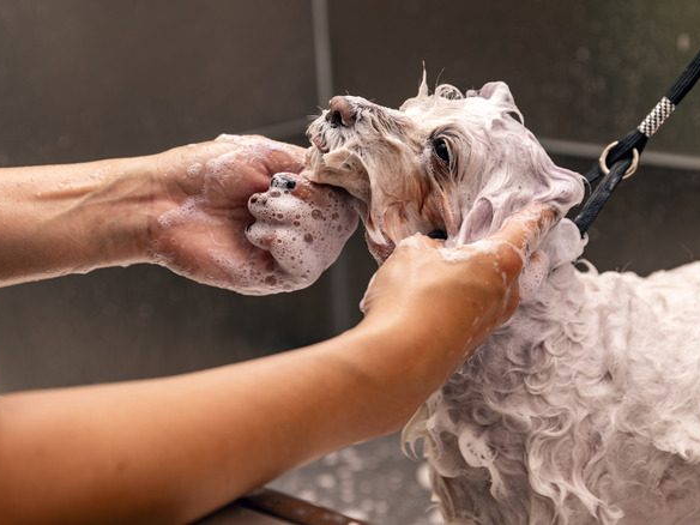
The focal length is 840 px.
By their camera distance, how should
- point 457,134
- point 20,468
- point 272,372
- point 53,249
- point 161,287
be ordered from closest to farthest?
point 20,468 < point 272,372 < point 457,134 < point 53,249 < point 161,287

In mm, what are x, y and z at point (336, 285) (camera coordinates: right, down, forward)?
(-29, 49, 1761)

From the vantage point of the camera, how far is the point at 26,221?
0.73 metres

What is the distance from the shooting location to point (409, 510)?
1.45 meters

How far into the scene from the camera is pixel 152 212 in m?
0.78

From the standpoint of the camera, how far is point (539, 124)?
1.34m

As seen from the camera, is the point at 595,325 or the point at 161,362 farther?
the point at 161,362

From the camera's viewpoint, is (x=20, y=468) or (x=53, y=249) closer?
(x=20, y=468)

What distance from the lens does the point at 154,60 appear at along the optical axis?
1.38m

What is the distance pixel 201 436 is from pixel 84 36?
107 cm

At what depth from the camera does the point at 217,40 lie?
146cm

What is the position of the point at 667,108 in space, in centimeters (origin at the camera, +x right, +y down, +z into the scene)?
(29, -14, 77)

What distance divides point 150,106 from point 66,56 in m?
0.16

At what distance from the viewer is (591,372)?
2.18 ft

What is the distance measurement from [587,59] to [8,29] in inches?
33.8

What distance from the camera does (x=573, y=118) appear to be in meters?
1.31

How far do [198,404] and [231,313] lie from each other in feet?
4.18

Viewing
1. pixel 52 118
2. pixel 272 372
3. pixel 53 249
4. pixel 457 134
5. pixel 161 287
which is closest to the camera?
pixel 272 372

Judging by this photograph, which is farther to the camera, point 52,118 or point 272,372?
point 52,118

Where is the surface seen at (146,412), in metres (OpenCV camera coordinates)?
(-0.09, 0.07, 0.38)

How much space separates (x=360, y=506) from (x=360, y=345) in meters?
1.09

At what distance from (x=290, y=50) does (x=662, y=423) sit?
1121mm

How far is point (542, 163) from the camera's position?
2.09 ft
